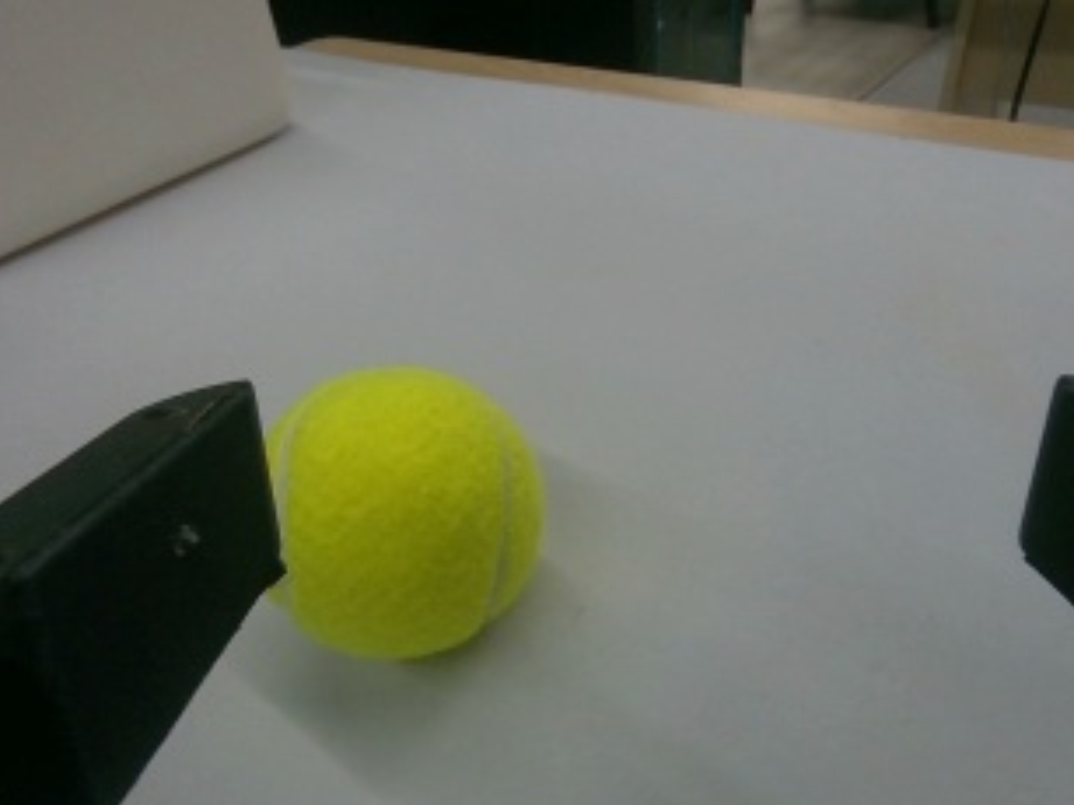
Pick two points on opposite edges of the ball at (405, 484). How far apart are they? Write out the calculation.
Real size: about 6.3 cm
Edges: (403, 365), (410, 659)
Size in pixels = sqrt((410 - 403)^2 + (659 - 365)^2) = 294 px
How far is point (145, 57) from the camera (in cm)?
38.6
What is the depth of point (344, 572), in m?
0.147
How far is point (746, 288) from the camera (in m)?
0.298
